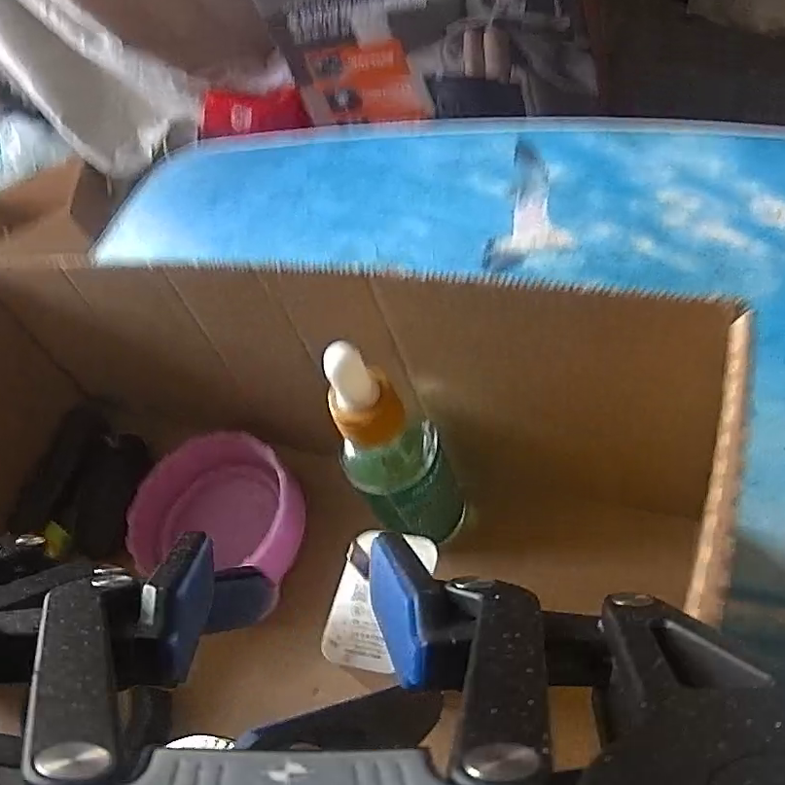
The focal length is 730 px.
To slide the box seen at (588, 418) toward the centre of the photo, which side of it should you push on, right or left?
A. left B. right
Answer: B.
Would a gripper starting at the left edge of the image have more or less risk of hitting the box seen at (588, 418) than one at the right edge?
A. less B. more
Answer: A.
